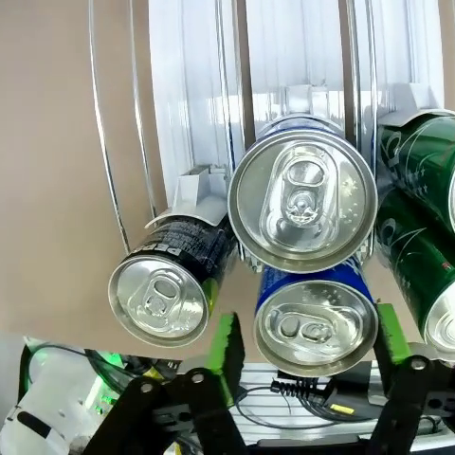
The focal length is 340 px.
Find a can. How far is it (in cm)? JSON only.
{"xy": [316, 319], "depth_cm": 13.3}
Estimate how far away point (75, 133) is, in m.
0.25
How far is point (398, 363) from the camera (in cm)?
10.2
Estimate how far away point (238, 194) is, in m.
0.12
